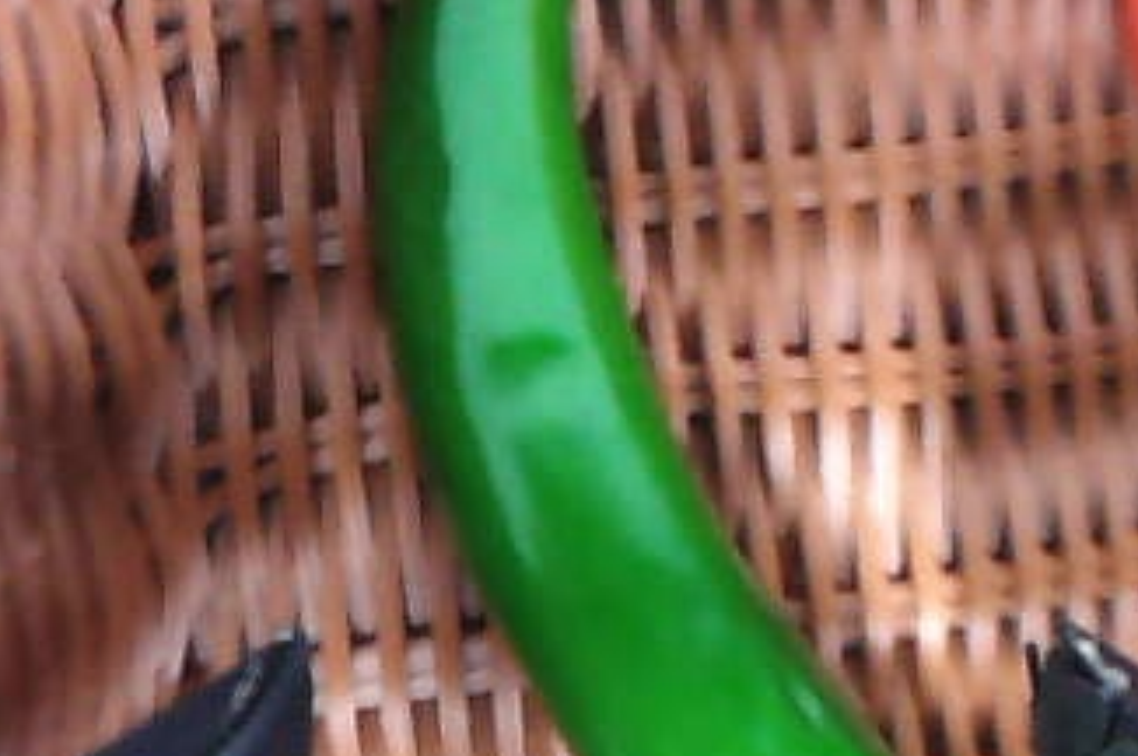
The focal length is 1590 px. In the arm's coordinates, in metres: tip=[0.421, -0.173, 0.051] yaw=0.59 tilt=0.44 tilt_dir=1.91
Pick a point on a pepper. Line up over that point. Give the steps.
Pepper: at (590, 470)
Going straight down, the gripper lands at: (680, 684)
Error right in the image ≈ -0.008 m
Error up in the image ≈ 0.017 m
Image right, in the arm's axes = (cos(yaw), sin(yaw)) = (cos(0.59), sin(0.59)) = (0.831, 0.556)
Image up, in the arm's axes = (-sin(yaw), cos(yaw)) = (-0.556, 0.831)
Move = error right × image right + error up × image up = -0.008 × (0.831, 0.556) + 0.017 × (-0.556, 0.831) = (-0.016, 0.010) m
New position = tip + move = (0.421, -0.173) + (-0.016, 0.010) = (0.405, -0.163) m
Distance to move = √((-0.016)² + 0.010²) = 0.019 m
Lined up to begin with (within 0.02 m)? 0.019 < 0.02, so yes
